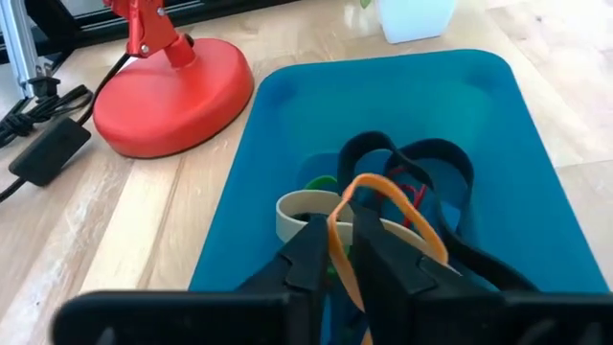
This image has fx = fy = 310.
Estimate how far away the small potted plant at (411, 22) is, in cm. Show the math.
Real size ≈ 6.0 cm
Edges: (380, 22), (448, 22)
Apparent size = 448 - 380 = 68 px
Distance = focal length * real size / apparent size = 310 * 6.0 / 68 = 27.4 cm
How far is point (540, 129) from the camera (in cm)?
20.2
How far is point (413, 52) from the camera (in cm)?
28.2
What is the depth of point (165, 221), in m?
0.214
